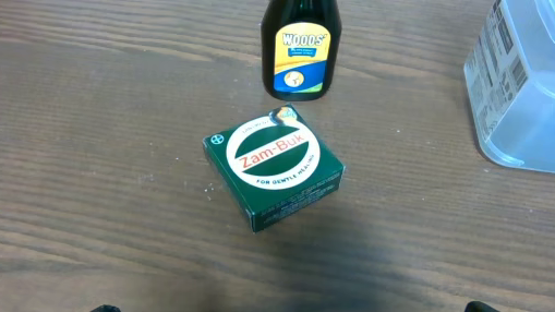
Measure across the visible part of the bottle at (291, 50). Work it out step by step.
Actual size ≈ 5.0 cm
Edge pixels: (262, 50), (336, 50)
Size in pixels = 336 - 262 = 74 px
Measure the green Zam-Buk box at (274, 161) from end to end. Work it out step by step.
Actual size ≈ 6.2 cm
Edge pixels: (229, 186), (318, 138)
Size in pixels = sqrt((318 - 229)^2 + (186 - 138)^2) = 101 px
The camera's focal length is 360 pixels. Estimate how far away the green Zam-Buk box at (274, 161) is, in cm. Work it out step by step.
Depth = focal length * actual size / size in pixels = 360 * 6.2 / 101 = 22.1 cm
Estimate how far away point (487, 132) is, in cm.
23.5
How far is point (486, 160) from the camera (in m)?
0.25
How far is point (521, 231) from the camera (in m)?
0.22
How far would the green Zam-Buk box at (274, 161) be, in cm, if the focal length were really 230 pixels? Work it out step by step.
Depth = focal length * actual size / size in pixels = 230 * 6.2 / 101 = 14.1 cm
